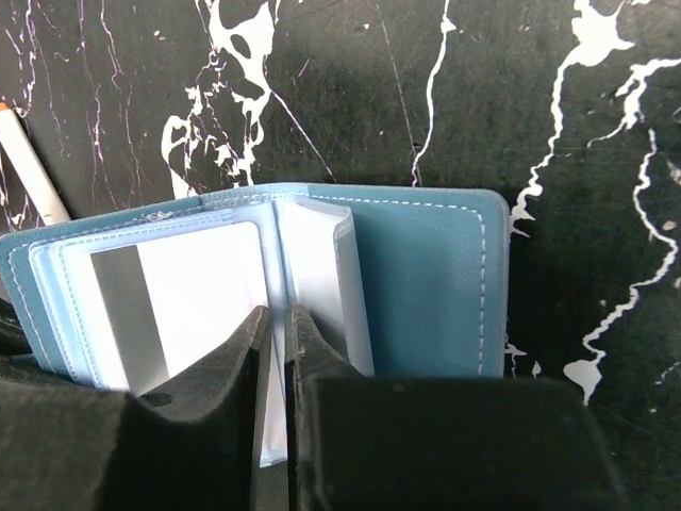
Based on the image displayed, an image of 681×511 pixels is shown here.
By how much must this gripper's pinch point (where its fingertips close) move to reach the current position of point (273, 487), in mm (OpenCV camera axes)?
(-7, 78, 43)

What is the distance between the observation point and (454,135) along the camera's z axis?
10.9 centimetres

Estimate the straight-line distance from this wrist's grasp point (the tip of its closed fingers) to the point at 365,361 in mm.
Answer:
37

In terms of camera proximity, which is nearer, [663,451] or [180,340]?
[663,451]

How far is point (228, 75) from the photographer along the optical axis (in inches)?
5.67

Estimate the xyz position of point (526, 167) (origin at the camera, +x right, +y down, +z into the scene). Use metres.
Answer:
(0.039, -0.019, 0.102)

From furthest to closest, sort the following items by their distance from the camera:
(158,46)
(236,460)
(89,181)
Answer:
(89,181) → (158,46) → (236,460)

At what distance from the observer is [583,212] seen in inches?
3.86

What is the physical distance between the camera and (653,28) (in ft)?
0.28

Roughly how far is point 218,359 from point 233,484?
0.03 m

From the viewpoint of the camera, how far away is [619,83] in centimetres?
8.9

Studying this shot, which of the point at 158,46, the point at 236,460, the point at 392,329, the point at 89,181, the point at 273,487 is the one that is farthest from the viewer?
the point at 89,181

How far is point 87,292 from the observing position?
12.8cm

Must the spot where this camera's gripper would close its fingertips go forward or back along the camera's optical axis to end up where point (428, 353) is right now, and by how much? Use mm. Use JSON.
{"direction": "back", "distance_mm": 28}

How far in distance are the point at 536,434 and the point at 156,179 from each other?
0.18 meters

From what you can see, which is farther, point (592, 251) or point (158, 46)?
point (158, 46)

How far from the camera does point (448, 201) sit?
106 mm

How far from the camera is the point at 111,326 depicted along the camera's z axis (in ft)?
0.44

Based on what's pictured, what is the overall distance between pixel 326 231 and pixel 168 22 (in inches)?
3.90

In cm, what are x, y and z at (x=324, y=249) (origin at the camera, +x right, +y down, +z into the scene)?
(-0.5, -0.1, 12.0)

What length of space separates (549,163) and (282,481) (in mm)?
157

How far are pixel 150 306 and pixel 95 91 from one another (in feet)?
0.37

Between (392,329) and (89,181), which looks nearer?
(392,329)

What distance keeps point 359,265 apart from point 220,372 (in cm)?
4.7

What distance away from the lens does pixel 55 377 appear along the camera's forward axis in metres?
0.14

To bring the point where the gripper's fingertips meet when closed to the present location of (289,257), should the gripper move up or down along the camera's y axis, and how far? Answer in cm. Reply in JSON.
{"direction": "up", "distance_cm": 1.9}

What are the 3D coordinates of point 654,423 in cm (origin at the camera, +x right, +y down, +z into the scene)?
(6.5, 3.5, 10.1)
